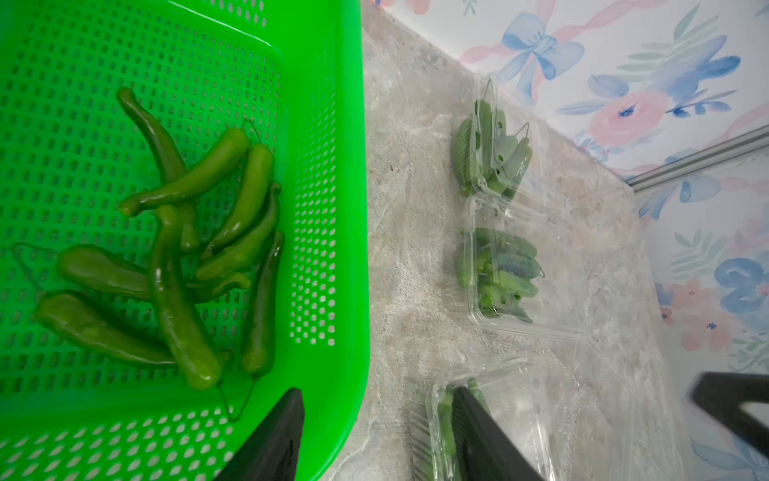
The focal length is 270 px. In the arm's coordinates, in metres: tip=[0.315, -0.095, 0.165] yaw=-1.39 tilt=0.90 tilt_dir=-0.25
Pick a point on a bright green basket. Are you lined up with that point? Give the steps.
Bright green basket: at (214, 61)
Where the gripper would land if lowered vertically: (326, 378)
Offset right in the image ≈ -0.096 m
Offset up in the image ≈ 0.243 m
Image right, in the arm's axes = (cos(yaw), sin(yaw)) = (cos(-1.39), sin(-1.39)) = (0.180, -0.984)
Image up, in the arm's axes = (-sin(yaw), cos(yaw)) = (0.984, 0.180)
Move = offset right · image right + offset up · image up = -0.096 · (0.180, -0.984) + 0.243 · (0.984, 0.180) = (0.222, 0.138) m
Target = tip + move = (0.315, -0.095) + (0.222, 0.138) = (0.537, 0.043) m
Distance to move = √(0.222² + 0.138²) = 0.261 m
Lined up (within 0.02 m)? 0.261 ≥ 0.02, so no
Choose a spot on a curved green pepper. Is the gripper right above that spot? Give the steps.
Curved green pepper: at (220, 161)
Where the gripper would land if lowered vertically: (326, 378)
Offset right in the image ≈ -0.072 m
Offset up in the image ≈ 0.132 m
Image right, in the arm's axes = (cos(yaw), sin(yaw)) = (cos(-1.39), sin(-1.39)) = (0.180, -0.984)
Image up, in the arm's axes = (-sin(yaw), cos(yaw)) = (0.984, 0.180)
Move = offset right · image right + offset up · image up = -0.072 · (0.180, -0.984) + 0.132 · (0.984, 0.180) = (0.117, 0.095) m
Target = tip + move = (0.315, -0.095) + (0.117, 0.095) = (0.432, 0.000) m
Distance to move = √(0.117² + 0.095²) = 0.151 m
Lined up (within 0.02 m)? 0.151 ≥ 0.02, so no
